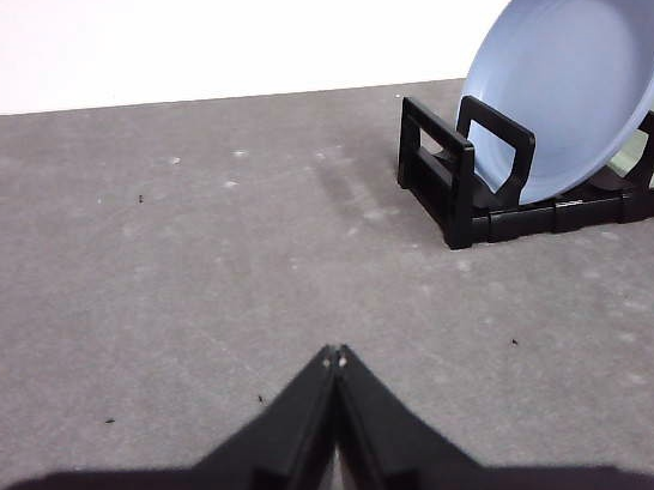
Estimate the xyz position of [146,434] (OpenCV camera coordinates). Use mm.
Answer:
(-85, 89, 257)

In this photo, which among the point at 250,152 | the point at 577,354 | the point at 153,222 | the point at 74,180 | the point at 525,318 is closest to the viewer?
the point at 577,354

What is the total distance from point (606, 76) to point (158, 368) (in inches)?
13.81

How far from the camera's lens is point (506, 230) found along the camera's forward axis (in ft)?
1.305

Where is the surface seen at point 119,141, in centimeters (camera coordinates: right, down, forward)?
(-21.8, -10.8, 57.9)

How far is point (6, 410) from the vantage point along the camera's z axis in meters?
0.270

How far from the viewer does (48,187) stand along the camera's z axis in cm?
48.5

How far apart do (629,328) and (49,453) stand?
0.312 metres

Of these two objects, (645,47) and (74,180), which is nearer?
(645,47)

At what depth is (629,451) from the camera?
0.243m

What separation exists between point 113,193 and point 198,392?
25.9cm

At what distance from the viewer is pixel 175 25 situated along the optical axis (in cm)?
66.9

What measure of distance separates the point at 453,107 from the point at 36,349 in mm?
534

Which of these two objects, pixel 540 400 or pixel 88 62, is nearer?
pixel 540 400

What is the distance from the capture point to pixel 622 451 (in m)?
0.243

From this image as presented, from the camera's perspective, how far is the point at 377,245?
39.9cm

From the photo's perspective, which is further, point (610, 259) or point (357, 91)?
point (357, 91)

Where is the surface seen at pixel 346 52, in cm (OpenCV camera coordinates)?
(2.7, -25.8, 73.3)

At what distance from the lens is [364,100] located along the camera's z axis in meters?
0.702

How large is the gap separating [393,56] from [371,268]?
0.473m

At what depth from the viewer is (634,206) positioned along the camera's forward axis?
415 millimetres

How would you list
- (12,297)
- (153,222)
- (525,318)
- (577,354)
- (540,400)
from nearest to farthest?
(540,400) < (577,354) < (525,318) < (12,297) < (153,222)

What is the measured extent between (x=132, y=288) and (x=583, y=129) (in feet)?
1.079
